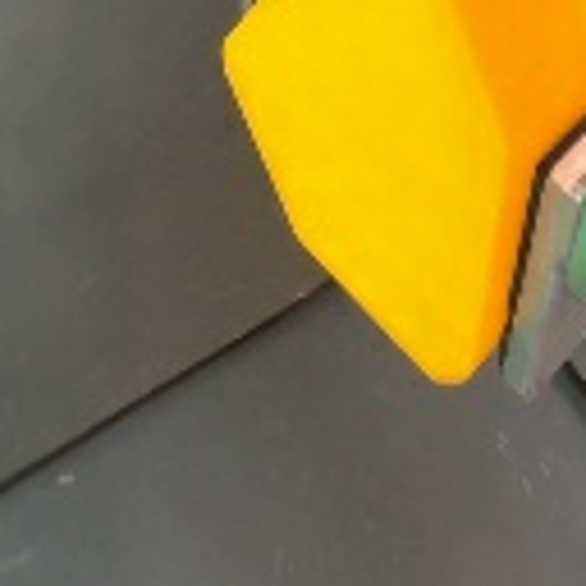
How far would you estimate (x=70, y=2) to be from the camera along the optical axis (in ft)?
1.11

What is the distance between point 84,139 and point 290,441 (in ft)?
0.48

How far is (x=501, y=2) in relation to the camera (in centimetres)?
10.5

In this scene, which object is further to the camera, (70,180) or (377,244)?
(70,180)

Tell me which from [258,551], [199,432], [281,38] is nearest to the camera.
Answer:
[281,38]

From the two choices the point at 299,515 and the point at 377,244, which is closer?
the point at 377,244

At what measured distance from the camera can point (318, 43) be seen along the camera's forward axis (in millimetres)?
127

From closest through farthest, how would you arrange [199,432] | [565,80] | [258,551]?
[565,80]
[258,551]
[199,432]

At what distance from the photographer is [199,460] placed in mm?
356

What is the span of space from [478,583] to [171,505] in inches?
5.83

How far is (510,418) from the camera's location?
0.37 m

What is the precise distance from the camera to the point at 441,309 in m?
0.13

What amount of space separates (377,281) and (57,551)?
0.24 m

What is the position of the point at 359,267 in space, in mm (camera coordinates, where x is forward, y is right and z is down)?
(147, 14, -4)

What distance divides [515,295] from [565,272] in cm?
1.3

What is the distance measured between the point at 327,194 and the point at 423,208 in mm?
26

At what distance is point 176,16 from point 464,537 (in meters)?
0.23

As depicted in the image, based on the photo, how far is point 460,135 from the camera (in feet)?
0.36

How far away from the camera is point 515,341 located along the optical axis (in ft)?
0.43

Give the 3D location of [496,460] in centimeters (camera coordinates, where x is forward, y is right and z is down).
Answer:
(35.6, 10.4, 6.4)

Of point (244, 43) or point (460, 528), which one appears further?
point (460, 528)

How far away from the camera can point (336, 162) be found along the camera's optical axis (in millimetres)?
139

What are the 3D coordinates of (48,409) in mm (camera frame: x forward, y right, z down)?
(348, -115, 42)
